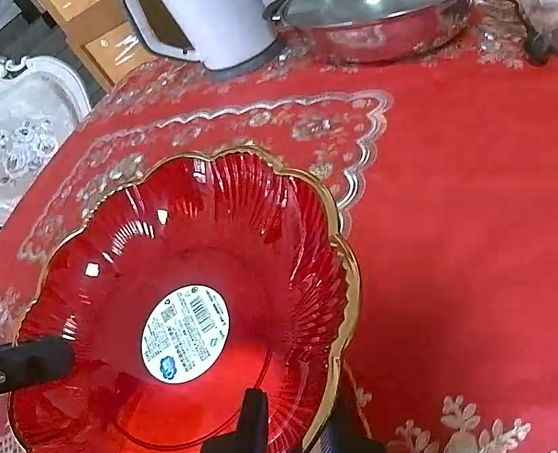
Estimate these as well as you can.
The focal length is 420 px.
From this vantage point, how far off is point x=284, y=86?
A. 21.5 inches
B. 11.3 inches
A
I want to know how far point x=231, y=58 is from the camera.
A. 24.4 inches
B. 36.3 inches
A
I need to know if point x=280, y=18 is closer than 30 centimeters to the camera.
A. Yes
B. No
B
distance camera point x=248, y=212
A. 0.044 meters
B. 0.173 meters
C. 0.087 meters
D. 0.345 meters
B
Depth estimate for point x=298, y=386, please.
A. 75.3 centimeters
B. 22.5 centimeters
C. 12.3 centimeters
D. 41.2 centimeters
C
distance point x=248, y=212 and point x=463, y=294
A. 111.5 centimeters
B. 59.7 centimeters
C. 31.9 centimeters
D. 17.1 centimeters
D
